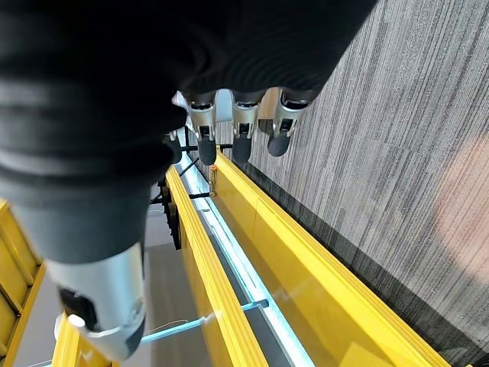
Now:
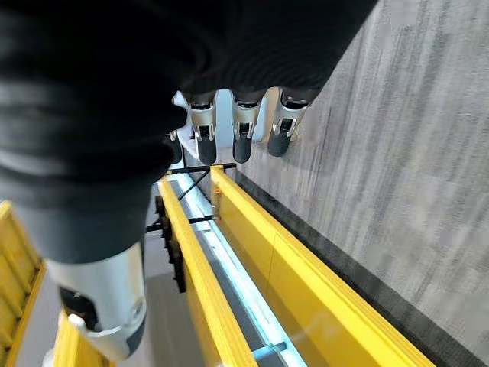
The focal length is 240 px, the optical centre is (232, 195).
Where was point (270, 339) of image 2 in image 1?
[255, 297]
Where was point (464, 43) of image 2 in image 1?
[395, 32]
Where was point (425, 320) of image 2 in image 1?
[368, 261]
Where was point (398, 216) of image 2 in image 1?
[351, 176]
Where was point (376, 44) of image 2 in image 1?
hidden
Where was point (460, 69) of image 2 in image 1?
[392, 53]
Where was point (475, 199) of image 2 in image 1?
[401, 156]
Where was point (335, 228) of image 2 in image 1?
[307, 193]
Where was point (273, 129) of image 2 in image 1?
on the gripper
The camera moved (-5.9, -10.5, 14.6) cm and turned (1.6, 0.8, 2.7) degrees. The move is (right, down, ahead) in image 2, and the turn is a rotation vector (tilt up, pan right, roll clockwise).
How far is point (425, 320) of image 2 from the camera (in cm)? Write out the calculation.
Match in image 1: (368, 261)
Lens distortion: small
With the camera's turn undone = (368, 261) rotated by (-1.6, -0.8, -2.7) degrees = (368, 261)
Shift in y = 261 − 320 = -59 px
Pixels from centre = 261 − 195 = 66 px
Depth = (focal length × move down − pixels from centre × move ahead) ÷ shift = (240 × (-10.5) − 66 × 14.6) ÷ (-59) = (-2520 − 963.6) ÷ (-59) = -3483.6 ÷ (-59) = 59.0 cm
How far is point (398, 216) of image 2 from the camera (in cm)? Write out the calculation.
Match in image 1: (351, 176)
Lens distortion: small
With the camera's turn undone = (351, 176) rotated by (-1.6, -0.8, -2.7) degrees = (346, 177)
Shift in x = 346 − 398 = -52 px
Pixels from centre = 346 − 232 = 114 px
Depth = (focal length × move right − pixels from centre × move ahead) ÷ shift = (240 × (-5.9) − 114 × 14.6) ÷ (-52) = (-1416 − 1664.4) ÷ (-52) = -3080.4 ÷ (-52) = 59.2 cm
